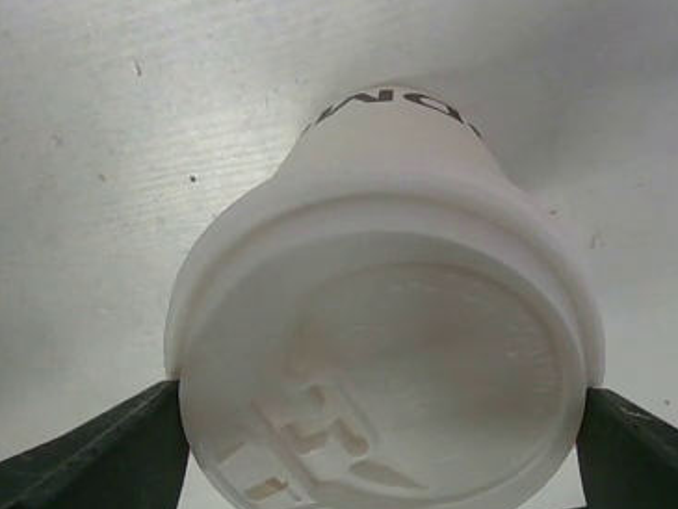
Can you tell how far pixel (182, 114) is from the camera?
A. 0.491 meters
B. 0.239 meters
B. 0.239 meters
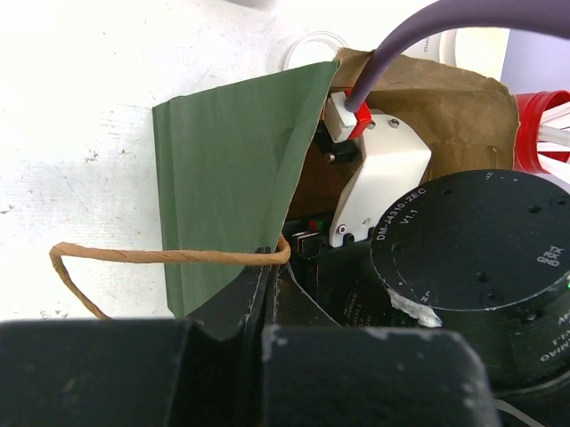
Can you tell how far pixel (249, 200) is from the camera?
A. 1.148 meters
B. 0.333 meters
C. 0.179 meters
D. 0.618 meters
C. 0.179 meters
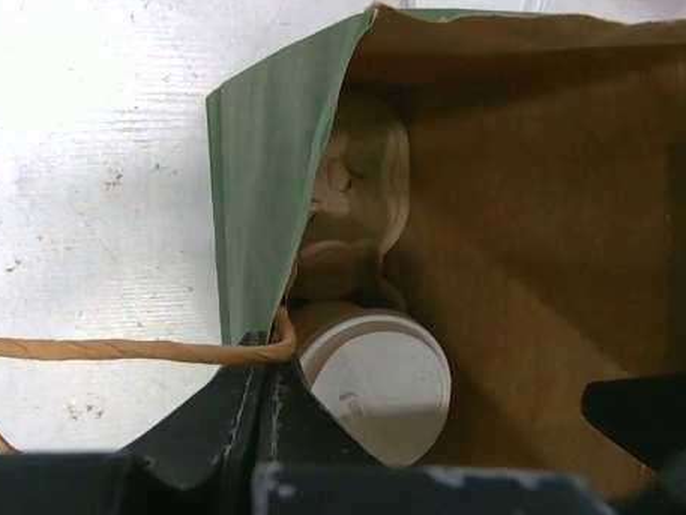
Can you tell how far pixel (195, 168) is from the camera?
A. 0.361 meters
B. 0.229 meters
A. 0.361 meters
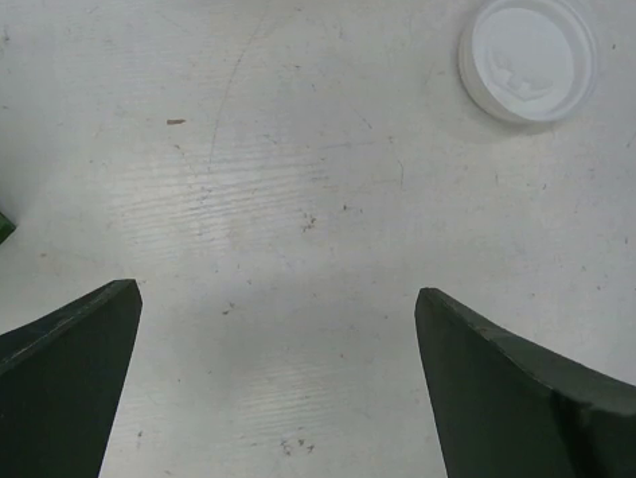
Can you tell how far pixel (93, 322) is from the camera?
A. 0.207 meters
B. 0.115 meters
B. 0.115 meters
